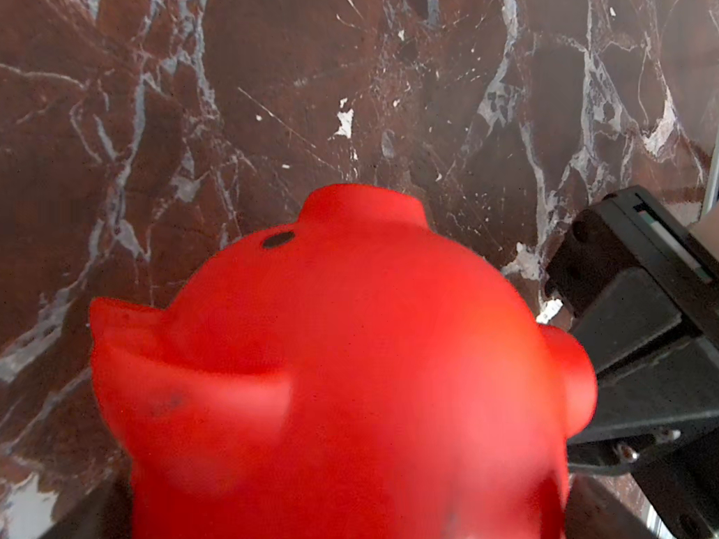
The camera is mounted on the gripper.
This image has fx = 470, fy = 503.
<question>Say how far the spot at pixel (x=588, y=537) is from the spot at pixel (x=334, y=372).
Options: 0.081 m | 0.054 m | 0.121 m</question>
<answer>0.054 m</answer>
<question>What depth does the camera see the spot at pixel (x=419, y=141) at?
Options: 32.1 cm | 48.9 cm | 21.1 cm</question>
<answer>21.1 cm</answer>
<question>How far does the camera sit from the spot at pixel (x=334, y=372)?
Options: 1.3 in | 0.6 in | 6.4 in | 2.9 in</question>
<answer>2.9 in</answer>
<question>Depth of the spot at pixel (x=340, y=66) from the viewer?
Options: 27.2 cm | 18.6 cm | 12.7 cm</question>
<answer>18.6 cm</answer>
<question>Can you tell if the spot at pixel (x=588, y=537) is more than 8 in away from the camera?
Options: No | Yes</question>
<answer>No</answer>
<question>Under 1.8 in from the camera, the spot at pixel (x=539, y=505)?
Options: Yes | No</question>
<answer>No</answer>
